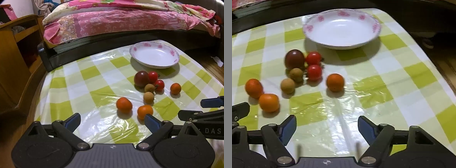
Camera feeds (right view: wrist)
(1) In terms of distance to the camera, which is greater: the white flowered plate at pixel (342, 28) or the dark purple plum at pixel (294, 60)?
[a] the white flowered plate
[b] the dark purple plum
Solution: a
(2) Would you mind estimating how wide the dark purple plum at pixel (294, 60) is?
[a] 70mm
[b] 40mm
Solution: b
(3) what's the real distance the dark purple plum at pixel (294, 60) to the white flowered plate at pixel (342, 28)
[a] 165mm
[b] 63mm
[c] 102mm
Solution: a
